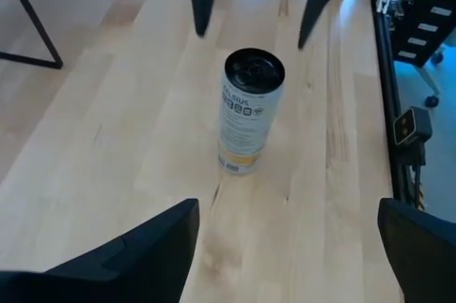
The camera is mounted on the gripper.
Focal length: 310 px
How wide is the pale canned beverage at (253,68), for grasping purposes?
1. 50 millimetres 2. 24 millimetres 3. 11 millimetres
1.
